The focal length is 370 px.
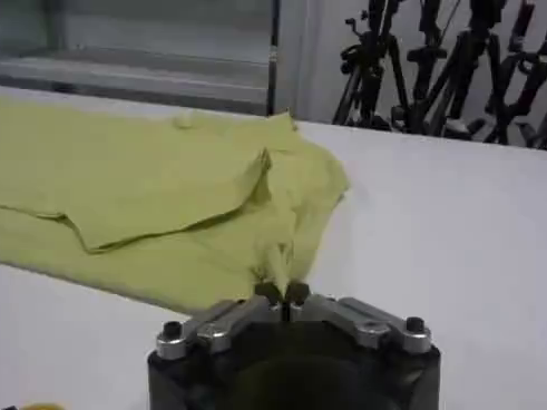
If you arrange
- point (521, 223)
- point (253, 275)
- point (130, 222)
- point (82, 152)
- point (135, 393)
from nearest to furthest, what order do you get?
point (135, 393), point (253, 275), point (130, 222), point (521, 223), point (82, 152)

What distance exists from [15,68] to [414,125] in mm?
1204

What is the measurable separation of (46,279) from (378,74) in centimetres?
91.0

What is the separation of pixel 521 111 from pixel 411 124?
1.381 feet

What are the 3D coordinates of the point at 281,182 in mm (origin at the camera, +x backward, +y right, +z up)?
(-371, 8, 23)

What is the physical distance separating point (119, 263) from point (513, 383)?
0.803ft

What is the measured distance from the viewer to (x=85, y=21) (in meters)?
1.371

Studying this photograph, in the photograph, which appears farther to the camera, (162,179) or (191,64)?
(191,64)

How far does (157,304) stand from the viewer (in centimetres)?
22.7

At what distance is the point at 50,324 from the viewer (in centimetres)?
20.4

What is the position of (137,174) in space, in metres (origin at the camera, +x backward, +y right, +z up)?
(-0.374, -0.138, 0.031)

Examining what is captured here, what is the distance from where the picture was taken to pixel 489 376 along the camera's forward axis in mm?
191

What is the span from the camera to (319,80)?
141.8 cm

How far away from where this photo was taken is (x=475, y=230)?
32.2 cm

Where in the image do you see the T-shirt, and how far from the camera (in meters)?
[136, 189], 0.345 meters

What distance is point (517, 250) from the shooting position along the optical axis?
298mm

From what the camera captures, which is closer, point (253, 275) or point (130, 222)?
point (253, 275)

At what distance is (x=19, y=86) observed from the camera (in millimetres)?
1270
